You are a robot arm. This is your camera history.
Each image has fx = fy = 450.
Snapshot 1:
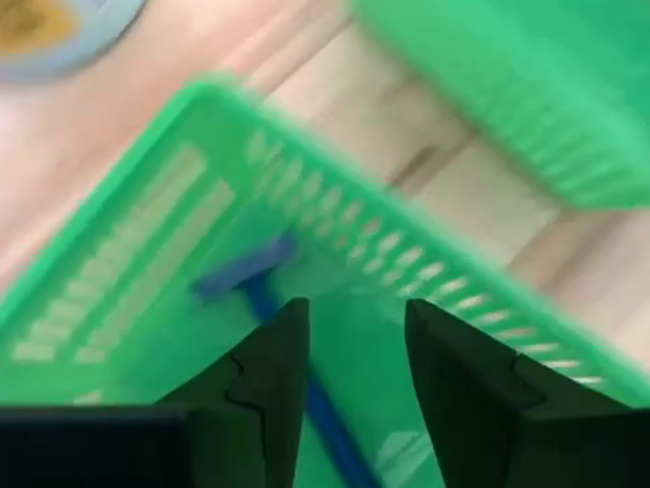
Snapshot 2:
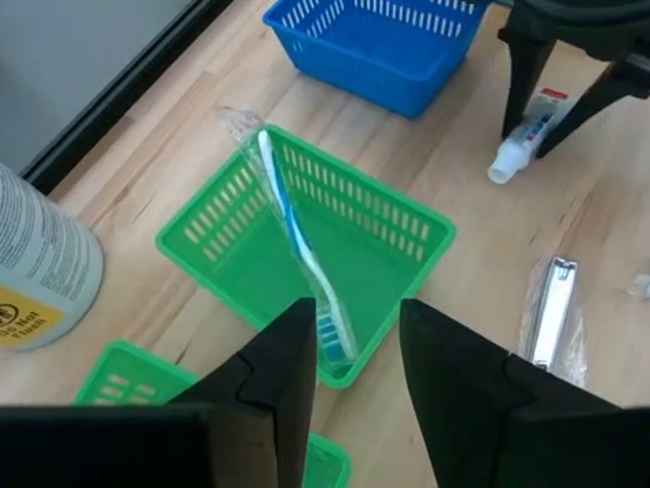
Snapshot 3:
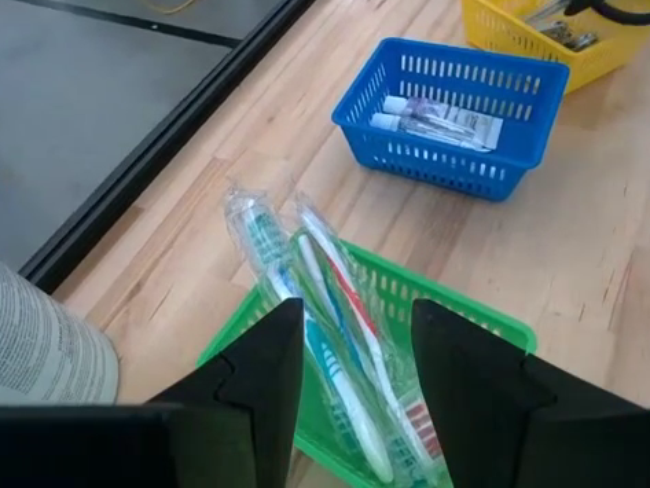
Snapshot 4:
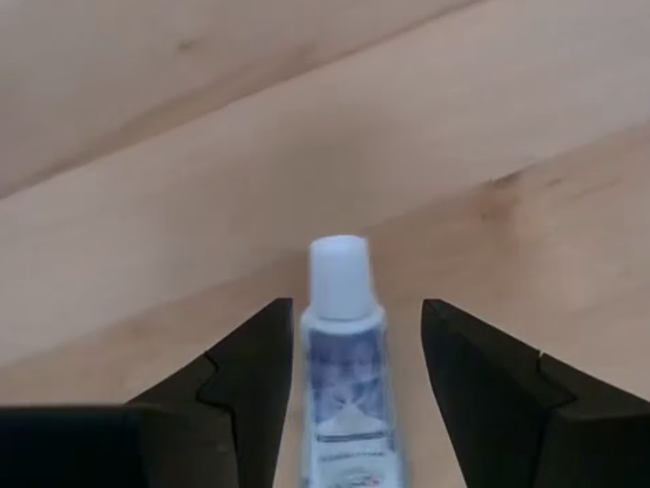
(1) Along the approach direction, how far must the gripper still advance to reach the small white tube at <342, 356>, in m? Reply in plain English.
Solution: The remaining forward travel before the fingers are even with the small white tube at <342, 356> is 0.014 meters.
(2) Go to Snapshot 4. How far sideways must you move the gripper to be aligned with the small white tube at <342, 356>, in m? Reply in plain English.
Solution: In the left-right direction, the small white tube at <342, 356> is displaced from the claw by 0.003 meters to the left.
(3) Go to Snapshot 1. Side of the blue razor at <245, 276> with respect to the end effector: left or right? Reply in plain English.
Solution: In the photo, the blue razor at <245, 276> is found to the left of the gripper.
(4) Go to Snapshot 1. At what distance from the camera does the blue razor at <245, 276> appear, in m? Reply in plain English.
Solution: The depth of the blue razor at <245, 276> is 0.158 meters.
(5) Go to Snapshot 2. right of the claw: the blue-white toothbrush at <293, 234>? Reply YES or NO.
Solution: NO.
